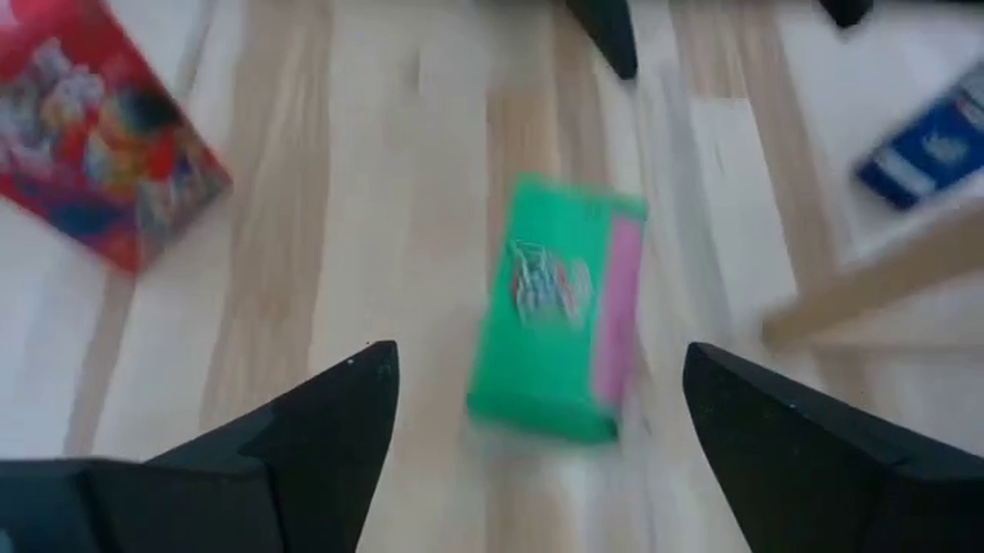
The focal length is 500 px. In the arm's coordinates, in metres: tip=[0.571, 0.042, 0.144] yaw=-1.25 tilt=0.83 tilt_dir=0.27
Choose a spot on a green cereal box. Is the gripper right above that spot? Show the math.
Green cereal box: pixel (557, 307)
Going straight down, the gripper lands at: (528, 396)
Offset right in the image: about 0.009 m
Offset up in the image: about 0.027 m
Image right, in the arm's axes = (cos(yaw), sin(yaw)) = (cos(-1.25), sin(-1.25)) = (0.315, -0.949)
Image up, in the arm's axes = (-sin(yaw), cos(yaw)) = (0.949, 0.315)
Move = offset right * image right + offset up * image up = 0.009 * (0.315, -0.949) + 0.027 * (0.949, 0.315) = (0.028, 0.000) m
Goal = tip + move = (0.571, 0.042) + (0.028, 0.000) = (0.599, 0.042) m
Distance to move = sqrt(0.028^2 + 0.000^2) = 0.028 m
Lined up (within 0.02 m)? 0.028 >= 0.02, so no
